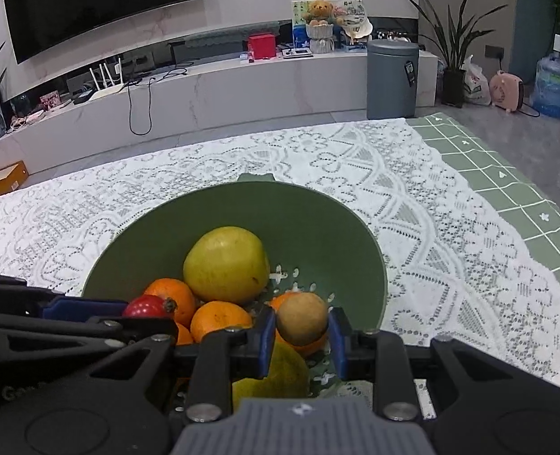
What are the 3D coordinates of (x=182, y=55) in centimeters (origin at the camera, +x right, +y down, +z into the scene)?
(-57.3, -98.0, 169.1)

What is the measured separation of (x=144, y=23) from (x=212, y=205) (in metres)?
1.789

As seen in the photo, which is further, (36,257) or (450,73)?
(450,73)

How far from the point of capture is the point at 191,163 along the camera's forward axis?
1.615ft

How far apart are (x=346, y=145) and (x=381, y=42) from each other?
1217mm

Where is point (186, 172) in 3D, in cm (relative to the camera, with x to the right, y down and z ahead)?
(-13.7, -8.0, 47.4)

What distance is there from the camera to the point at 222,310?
230 millimetres

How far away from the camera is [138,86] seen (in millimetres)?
1504

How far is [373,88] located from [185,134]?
97.4 cm

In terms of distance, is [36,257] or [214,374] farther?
[36,257]

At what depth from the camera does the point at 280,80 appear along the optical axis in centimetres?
156.4

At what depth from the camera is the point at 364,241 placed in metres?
0.212

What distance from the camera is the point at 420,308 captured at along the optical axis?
0.252 meters

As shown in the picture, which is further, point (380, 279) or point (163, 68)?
point (163, 68)

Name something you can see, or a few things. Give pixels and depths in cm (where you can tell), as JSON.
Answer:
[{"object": "white lace tablecloth", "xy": [464, 257]}, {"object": "brown round fruit", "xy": [302, 318], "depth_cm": 13.2}, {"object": "large yellow-green fruit", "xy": [226, 263], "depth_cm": 24.2}, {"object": "green bowl", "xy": [308, 212], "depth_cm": 25.8}, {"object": "green checked mat", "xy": [528, 188], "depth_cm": 35.6}, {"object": "red tomato", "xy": [145, 306], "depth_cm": 16.5}]

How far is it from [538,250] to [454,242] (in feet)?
0.327

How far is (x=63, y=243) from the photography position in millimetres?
381

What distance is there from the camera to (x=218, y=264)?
243mm
